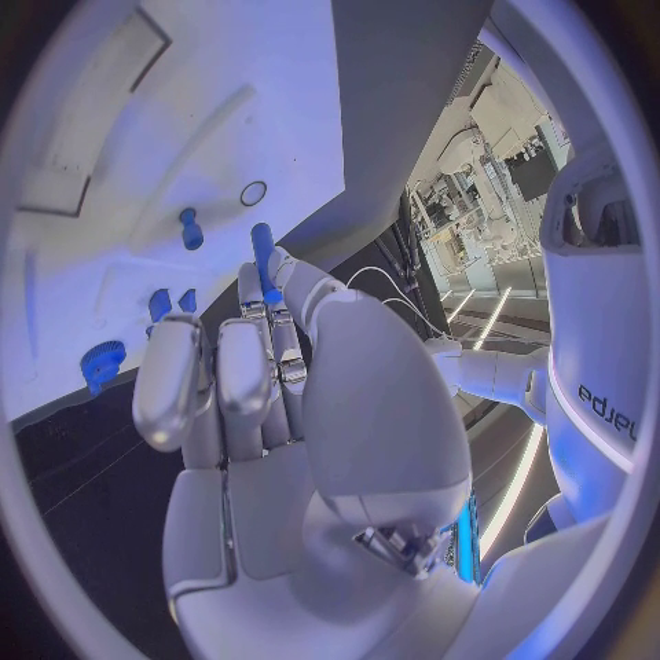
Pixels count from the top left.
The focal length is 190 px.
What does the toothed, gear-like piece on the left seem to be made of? It seems to be made of blue plastic.
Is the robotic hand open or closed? It is partly closed, with its thumb and a finger pinching something.
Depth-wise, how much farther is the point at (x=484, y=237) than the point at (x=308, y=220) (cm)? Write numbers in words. Two hundred seven centimetres.
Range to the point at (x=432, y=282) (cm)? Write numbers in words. One hundred twenty-three centimetres.
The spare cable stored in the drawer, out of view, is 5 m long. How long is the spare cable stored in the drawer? 5 m
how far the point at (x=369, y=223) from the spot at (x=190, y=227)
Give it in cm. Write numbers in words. Thirty-nine centimetres.
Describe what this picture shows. A grey robotic hand holds a small blue rod over a white surface with other blue parts on it, with a white robot body to the right and a room with equipment in the background.
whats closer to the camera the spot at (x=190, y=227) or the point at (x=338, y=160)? The spot at (x=190, y=227).
